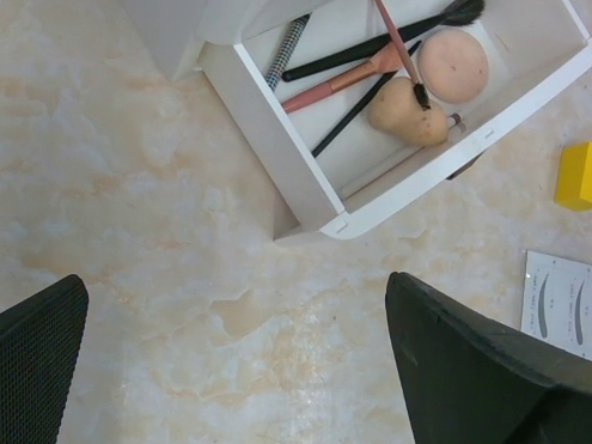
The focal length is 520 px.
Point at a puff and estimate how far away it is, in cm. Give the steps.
Pixel: (452, 64)
Opposite edges: (437, 31), (472, 100)
Apparent size = sqrt((472 - 437)^2 + (100 - 31)^2) = 77 px
Physical size ≈ 5.8 cm
Depth = focal length * physical size / apparent size = 520 * 5.8 / 77 = 39.2 cm
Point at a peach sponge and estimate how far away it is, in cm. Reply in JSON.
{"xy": [408, 114], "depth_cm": 34.1}
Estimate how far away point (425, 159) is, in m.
0.33
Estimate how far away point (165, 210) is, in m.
0.34
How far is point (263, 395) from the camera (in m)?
0.34
